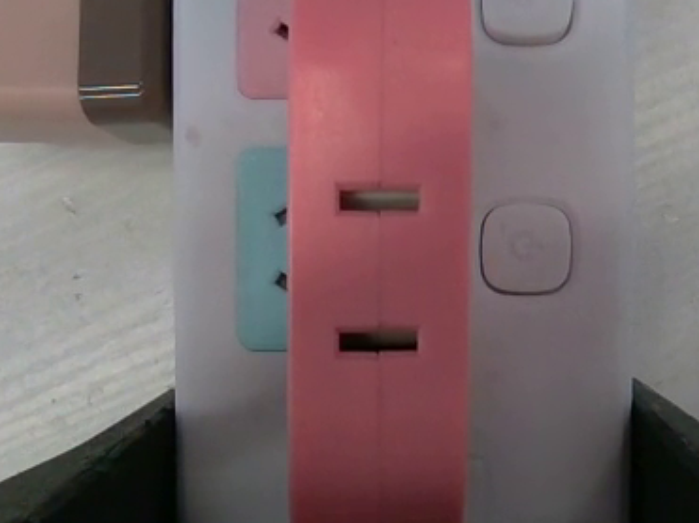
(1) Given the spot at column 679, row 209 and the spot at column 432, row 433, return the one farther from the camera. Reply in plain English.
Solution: That would be the spot at column 679, row 209.
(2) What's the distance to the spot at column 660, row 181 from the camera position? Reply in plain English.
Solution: Roughly 14.2 centimetres.
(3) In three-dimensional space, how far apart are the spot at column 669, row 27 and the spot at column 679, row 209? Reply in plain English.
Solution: They're about 3.8 centimetres apart.
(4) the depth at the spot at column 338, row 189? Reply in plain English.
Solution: The camera is 10.6 centimetres from the spot at column 338, row 189.
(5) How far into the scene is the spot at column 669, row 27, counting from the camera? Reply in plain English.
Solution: Roughly 14.3 centimetres.
